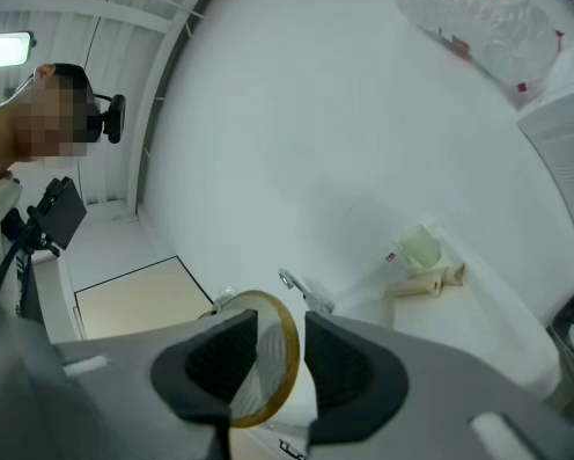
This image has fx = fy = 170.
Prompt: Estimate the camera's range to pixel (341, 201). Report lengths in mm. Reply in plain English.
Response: 576 mm, roughly.

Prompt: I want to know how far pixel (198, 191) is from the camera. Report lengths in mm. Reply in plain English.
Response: It's 998 mm away.

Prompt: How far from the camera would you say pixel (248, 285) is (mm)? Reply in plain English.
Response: Roughly 935 mm from the viewpoint.

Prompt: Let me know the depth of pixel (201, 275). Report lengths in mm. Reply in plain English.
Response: 1205 mm or so.

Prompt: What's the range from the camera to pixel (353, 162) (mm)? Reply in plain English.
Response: Roughly 526 mm from the viewpoint.

